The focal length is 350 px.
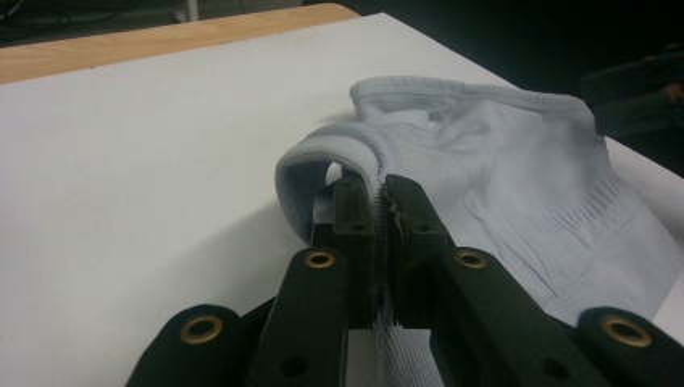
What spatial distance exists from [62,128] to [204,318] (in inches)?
10.36

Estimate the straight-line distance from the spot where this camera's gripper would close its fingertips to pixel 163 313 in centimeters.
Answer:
12.9

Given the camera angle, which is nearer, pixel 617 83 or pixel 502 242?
pixel 502 242

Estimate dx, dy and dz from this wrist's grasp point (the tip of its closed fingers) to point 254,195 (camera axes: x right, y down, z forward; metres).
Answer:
(-0.069, -0.007, 0.125)

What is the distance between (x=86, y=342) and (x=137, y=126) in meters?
0.161

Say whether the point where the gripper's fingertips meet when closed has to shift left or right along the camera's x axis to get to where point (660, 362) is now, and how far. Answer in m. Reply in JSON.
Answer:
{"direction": "right", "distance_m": 0.037}

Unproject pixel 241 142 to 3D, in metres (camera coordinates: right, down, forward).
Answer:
(-0.078, -0.040, 0.272)

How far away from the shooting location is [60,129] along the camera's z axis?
0.244 m

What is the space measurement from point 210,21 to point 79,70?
6.94 inches

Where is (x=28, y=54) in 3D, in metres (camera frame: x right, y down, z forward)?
(-0.294, -0.132, 0.326)

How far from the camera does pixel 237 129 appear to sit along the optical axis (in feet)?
0.924

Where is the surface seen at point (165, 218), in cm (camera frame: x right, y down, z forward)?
(-10.8, 1.5, 21.3)

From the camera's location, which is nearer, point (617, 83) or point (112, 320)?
point (112, 320)

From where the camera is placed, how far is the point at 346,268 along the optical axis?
71 millimetres

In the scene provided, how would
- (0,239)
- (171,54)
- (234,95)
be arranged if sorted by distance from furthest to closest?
1. (171,54)
2. (234,95)
3. (0,239)

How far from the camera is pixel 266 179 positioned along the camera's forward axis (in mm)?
252

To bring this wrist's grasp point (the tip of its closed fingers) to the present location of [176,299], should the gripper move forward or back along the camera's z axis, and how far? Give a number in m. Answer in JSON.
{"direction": "forward", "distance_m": 0.068}

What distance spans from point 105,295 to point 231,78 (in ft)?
0.737

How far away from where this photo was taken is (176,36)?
0.402 meters

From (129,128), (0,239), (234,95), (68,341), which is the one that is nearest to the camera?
(68,341)

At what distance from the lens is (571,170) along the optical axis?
10.58 inches

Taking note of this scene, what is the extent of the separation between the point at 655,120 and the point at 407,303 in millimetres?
261

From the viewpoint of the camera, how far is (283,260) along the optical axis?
0.210m

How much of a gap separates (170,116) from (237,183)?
89 mm

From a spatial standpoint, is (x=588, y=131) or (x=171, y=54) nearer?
(x=588, y=131)

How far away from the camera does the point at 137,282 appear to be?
18.3 centimetres

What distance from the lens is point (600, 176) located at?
26.8cm
